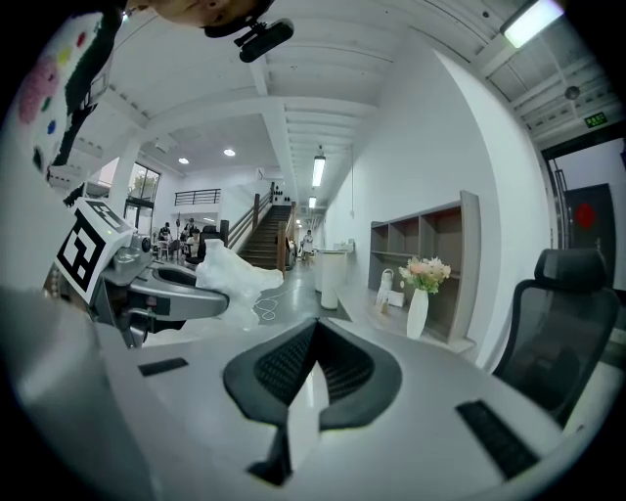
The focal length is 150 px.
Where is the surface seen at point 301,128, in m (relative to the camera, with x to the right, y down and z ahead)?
(-0.223, -1.889, 1.957)

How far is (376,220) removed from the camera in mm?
1433

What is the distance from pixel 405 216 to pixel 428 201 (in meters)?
0.168

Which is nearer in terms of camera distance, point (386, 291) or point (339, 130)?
point (386, 291)

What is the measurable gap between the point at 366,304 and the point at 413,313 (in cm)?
41.2

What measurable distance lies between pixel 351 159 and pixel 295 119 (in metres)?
1.104

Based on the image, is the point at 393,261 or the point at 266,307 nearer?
the point at 393,261

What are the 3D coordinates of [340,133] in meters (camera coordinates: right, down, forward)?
(0.405, -1.844, 2.011)

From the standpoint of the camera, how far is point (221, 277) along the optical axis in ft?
0.482

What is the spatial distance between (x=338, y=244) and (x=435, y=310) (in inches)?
50.48

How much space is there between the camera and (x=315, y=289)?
2673 mm

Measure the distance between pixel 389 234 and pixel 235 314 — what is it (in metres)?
1.015

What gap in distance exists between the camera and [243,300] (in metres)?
0.159

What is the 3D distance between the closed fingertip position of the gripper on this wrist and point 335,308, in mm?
1844

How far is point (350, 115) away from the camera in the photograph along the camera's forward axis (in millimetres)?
1605

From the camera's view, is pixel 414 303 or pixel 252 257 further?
pixel 252 257

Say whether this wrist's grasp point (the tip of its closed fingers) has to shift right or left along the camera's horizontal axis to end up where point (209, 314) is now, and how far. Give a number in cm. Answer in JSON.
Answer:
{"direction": "left", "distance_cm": 10.0}

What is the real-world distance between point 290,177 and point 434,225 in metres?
3.459

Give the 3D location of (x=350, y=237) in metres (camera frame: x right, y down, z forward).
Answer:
(0.558, -0.165, 2.310)

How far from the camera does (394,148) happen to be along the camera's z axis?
1.017 m

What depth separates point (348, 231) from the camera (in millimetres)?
2426

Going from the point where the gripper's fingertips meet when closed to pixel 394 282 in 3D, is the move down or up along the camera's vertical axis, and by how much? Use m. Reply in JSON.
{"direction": "down", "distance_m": 0.220}

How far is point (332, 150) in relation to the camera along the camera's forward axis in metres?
2.486

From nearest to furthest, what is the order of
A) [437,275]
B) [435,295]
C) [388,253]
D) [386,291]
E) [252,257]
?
[437,275] < [435,295] < [386,291] < [388,253] < [252,257]

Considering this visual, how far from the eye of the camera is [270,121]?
5.429 feet

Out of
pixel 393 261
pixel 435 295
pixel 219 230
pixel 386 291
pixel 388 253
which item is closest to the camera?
pixel 435 295

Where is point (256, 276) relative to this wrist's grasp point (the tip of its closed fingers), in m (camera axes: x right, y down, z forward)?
(-0.061, -0.020, 0.055)
